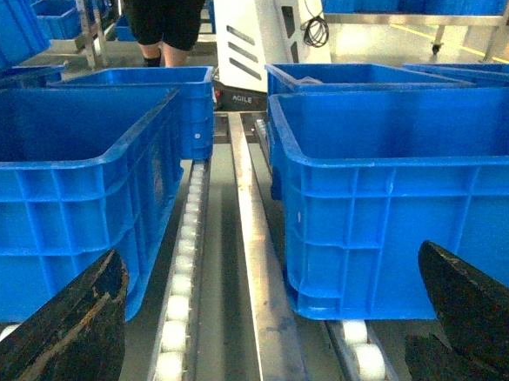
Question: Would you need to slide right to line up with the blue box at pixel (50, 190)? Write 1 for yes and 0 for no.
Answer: 0

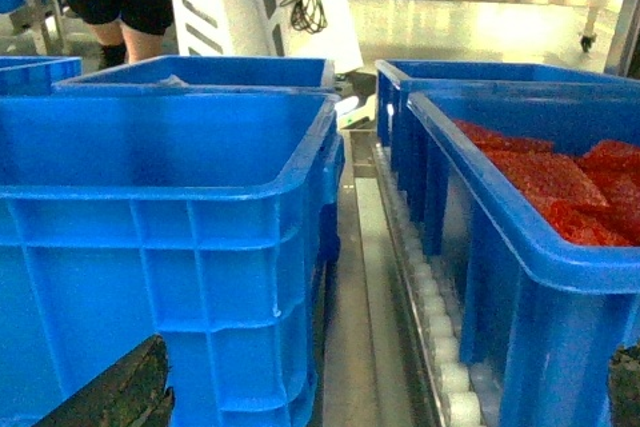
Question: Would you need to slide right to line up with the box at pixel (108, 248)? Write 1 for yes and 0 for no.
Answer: 0

